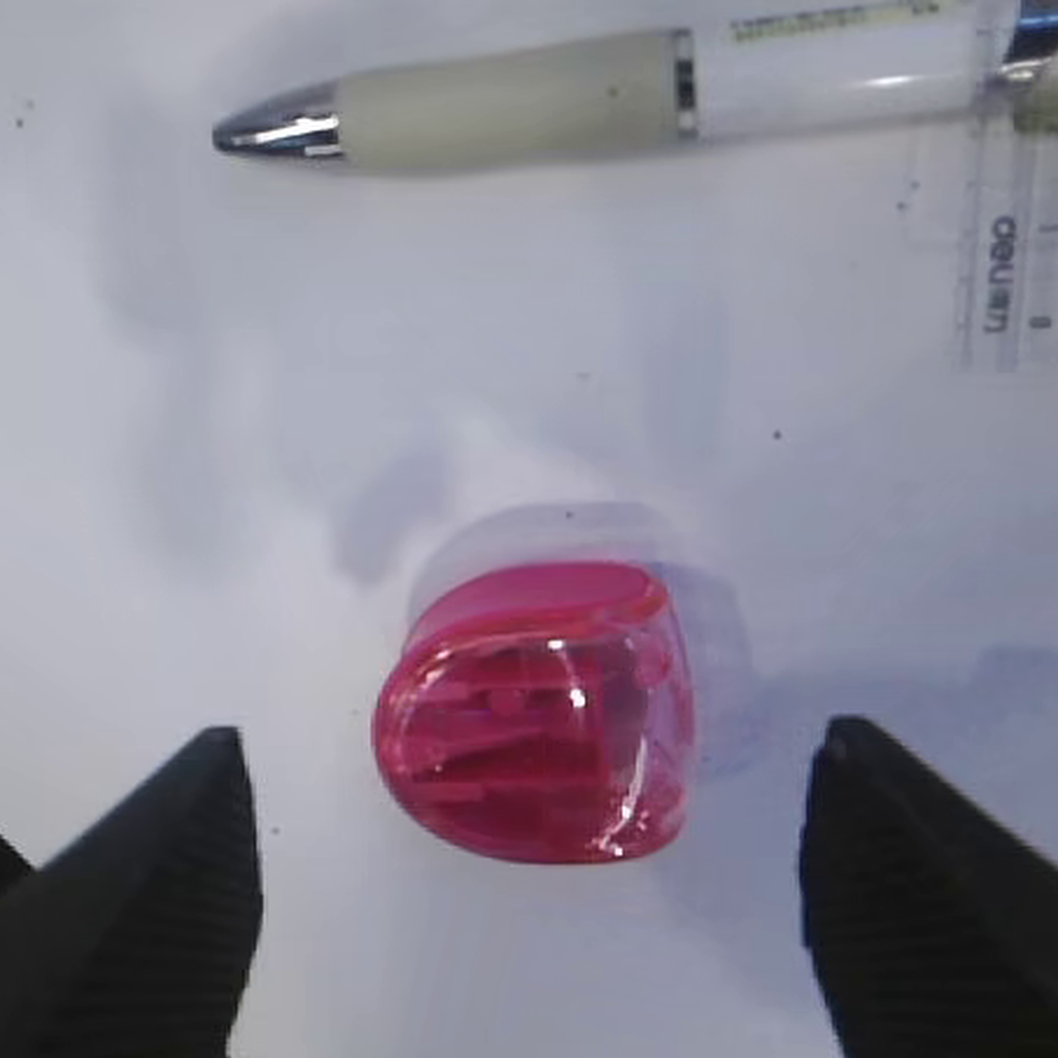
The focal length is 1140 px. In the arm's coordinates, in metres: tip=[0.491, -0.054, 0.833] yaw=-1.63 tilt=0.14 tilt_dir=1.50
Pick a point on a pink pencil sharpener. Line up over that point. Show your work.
Pink pencil sharpener: pixel (544, 709)
Where the gripper would land: (543, 653)
Offset right in the image ≈ -0.001 m
Offset up in the image ≈ -0.008 m
Image right, in the arm's axes = (cos(yaw), sin(yaw)) = (cos(-1.63), sin(-1.63)) = (-0.059, -0.998)
Image up, in the arm's axes = (-sin(yaw), cos(yaw)) = (0.998, -0.059)
Move = offset right · image right + offset up · image up = -0.001 · (-0.059, -0.998) + (-0.008) · (0.998, -0.059) = (-0.008, 0.001) m
New position = tip + move = (0.491, -0.054) + (-0.008, 0.001) = (0.483, -0.053) m
Length of the move = √((-0.008)² + 0.001²) = 0.008 m
Already lined up (within 0.02 m)? 0.008 < 0.02, so yes
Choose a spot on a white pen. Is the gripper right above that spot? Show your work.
White pen: pixel (602, 94)
Where the gripper would land: (543, 653)
Offset right in the image ≈ 0.003 m
Offset up in the image ≈ 0.063 m
Image right, in the arm's axes = (cos(yaw), sin(yaw)) = (cos(-1.63), sin(-1.63)) = (-0.059, -0.998)
Image up, in the arm's axes = (-sin(yaw), cos(yaw)) = (0.998, -0.059)
Move = offset right · image right + offset up · image up = 0.003 · (-0.059, -0.998) + 0.063 · (0.998, -0.059) = (0.063, -0.007) m
New position = tip + move = (0.491, -0.054) + (0.063, -0.007) = (0.554, -0.061) m
Length of the move = √(0.063² + (-0.007)²) = 0.063 m
Lined up (within 0.02 m)? 0.063 ≥ 0.02, so no
